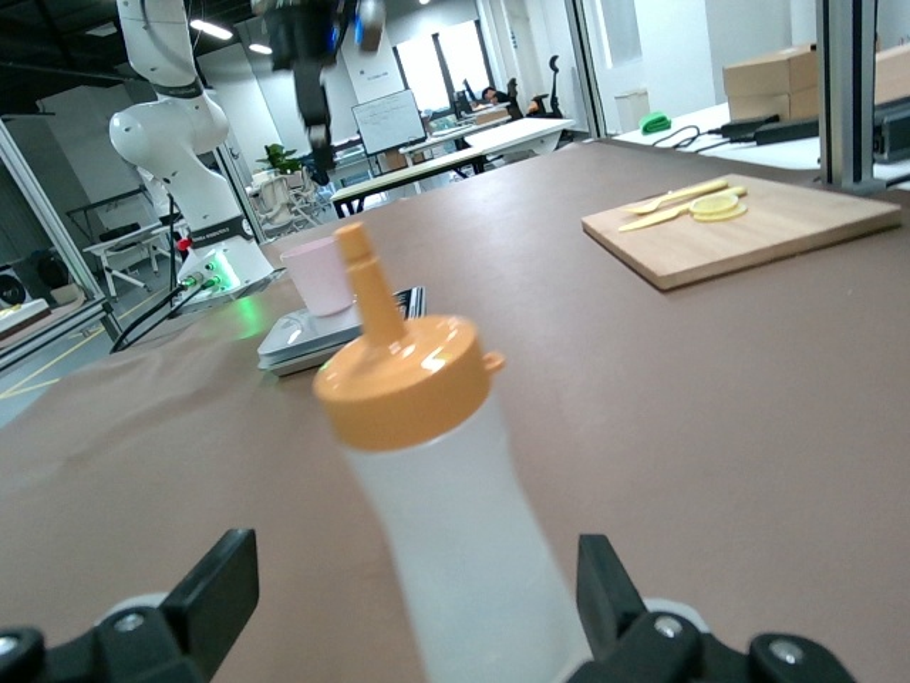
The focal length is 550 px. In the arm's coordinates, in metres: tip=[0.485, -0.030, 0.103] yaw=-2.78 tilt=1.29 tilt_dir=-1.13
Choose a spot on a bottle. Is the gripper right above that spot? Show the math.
Bottle: pixel (405, 394)
Where the gripper would land: (422, 544)
Gap right in the picture ≈ 0.011 m (measured parallel to the ground, though from here the point appears left of the landing spot)
Gap up in the picture ≈ 0.004 m
Picture right, in the arm's axes = (cos(yaw), sin(yaw)) = (cos(-2.78), sin(-2.78)) = (-0.935, -0.354)
Picture up, in the arm's axes = (-sin(yaw), cos(yaw)) = (0.354, -0.935)
Move = gap right * picture right + gap up * picture up = 0.011 * (-0.935, -0.354) + 0.004 * (0.354, -0.935) = (-0.009, -0.008) m
Target = tip + move = (0.485, -0.030) + (-0.009, -0.008) = (0.476, -0.038) m
Length of the move = sqrt((-0.009)^2 + (-0.008)^2) = 0.012 m
Lined up (within 0.02 m)? 0.012 < 0.02, so yes
